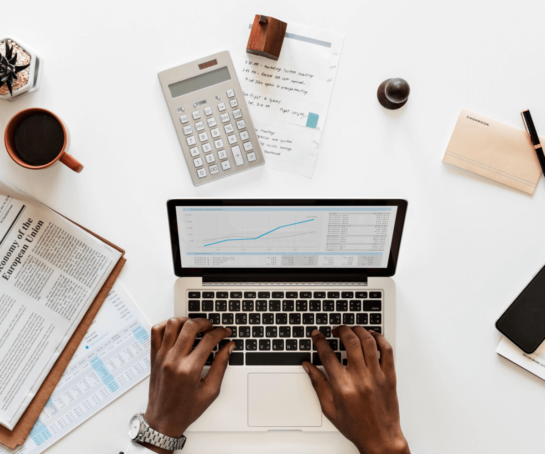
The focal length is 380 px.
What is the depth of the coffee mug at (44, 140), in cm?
71.9
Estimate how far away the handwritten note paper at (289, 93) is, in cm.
76.0
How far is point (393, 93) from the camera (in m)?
0.71
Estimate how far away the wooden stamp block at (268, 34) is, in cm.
72.2
